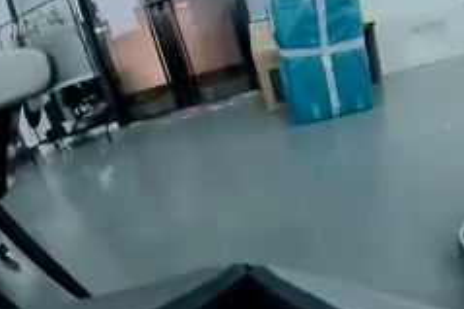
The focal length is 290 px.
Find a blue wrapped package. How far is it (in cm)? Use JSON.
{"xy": [319, 67], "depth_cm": 170.2}
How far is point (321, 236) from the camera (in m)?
0.904
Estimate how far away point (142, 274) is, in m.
0.932
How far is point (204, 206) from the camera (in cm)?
126.0
